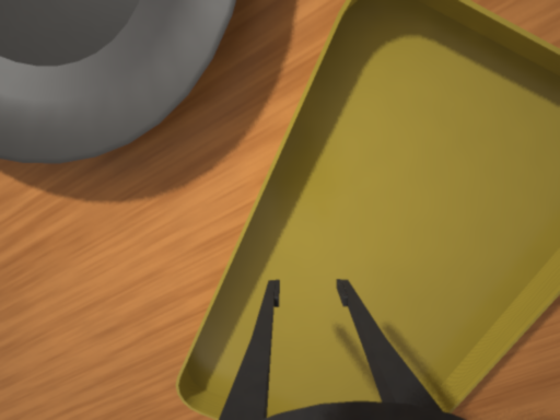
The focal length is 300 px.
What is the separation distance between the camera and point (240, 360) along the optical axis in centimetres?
23.0

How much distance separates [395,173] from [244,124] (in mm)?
94

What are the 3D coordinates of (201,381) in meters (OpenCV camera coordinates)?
(-0.063, 0.137, 0.239)

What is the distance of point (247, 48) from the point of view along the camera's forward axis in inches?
6.43

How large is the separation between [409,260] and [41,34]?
25.4 cm

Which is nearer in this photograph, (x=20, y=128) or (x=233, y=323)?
(x=20, y=128)

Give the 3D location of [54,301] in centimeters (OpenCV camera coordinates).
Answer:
(-17.1, 6.9, 22.5)

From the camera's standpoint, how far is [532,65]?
15.6 cm

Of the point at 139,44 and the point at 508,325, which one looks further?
the point at 508,325

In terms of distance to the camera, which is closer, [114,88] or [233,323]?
[114,88]

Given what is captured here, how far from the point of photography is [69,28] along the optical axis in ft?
0.529

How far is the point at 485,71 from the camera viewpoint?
0.158 metres

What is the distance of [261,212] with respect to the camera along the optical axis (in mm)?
190

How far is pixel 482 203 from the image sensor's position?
18.1 centimetres

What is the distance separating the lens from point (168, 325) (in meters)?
0.226

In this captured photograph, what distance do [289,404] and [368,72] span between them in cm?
24.8

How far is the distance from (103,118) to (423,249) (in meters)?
0.206
